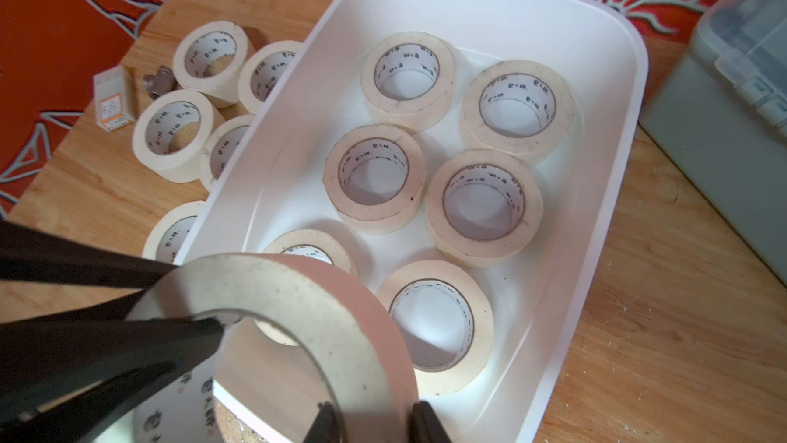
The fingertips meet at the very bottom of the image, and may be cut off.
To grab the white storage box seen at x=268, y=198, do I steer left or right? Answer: Left.
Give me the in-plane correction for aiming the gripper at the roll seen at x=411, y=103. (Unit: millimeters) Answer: Right by 40 mm; up by 78 mm.
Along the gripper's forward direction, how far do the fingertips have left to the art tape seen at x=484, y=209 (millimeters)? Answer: 261 mm.
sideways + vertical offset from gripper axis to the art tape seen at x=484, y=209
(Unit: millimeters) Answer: Right by 124 mm; down by 23 mm.
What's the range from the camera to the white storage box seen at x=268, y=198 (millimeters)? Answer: 360 mm.
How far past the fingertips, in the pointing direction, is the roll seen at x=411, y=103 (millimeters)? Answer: 322 mm.
